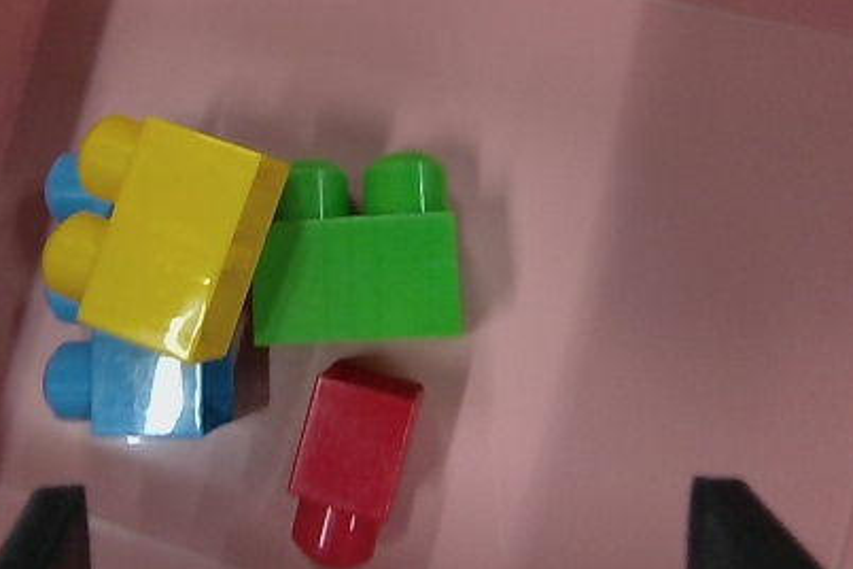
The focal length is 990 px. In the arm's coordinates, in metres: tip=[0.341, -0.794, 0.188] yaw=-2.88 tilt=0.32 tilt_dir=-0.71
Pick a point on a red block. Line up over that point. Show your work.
Red block: pixel (359, 419)
Spot straight below the gripper: (446, 399)
Error right in the image ~ -0.025 m
Error up in the image ~ -0.003 m
Image right, in the arm's axes = (cos(yaw), sin(yaw)) = (cos(-2.88), sin(-2.88)) = (-0.966, -0.259)
Image up, in the arm's axes = (-sin(yaw), cos(yaw)) = (0.259, -0.966)
Move = error right * image right + error up * image up = -0.025 * (-0.966, -0.259) + (-0.003) * (0.259, -0.966) = (0.023, 0.009) m
Goal = tip + move = (0.341, -0.794) + (0.023, 0.009) = (0.364, -0.785) m
Length of the move = sqrt(0.023**2 + 0.009**2) = 0.025 m
Lined up already (within 0.02 m)? 0.025 >= 0.02, so no
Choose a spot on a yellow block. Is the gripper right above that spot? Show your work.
Yellow block: pixel (158, 274)
Spot straight below the gripper: (446, 399)
Error right in the image ~ -0.074 m
Error up in the image ~ 0.041 m
Image right, in the arm's axes = (cos(yaw), sin(yaw)) = (cos(-2.88), sin(-2.88)) = (-0.966, -0.259)
Image up, in the arm's axes = (-sin(yaw), cos(yaw)) = (0.259, -0.966)
Move = error right * image right + error up * image up = -0.074 * (-0.966, -0.259) + 0.041 * (0.259, -0.966) = (0.082, -0.020) m
Goal = tip + move = (0.341, -0.794) + (0.082, -0.020) = (0.423, -0.814) m
Length of the move = sqrt(0.082**2 + (-0.020)**2) = 0.084 m
Lined up (within 0.02 m)? 0.084 >= 0.02, so no
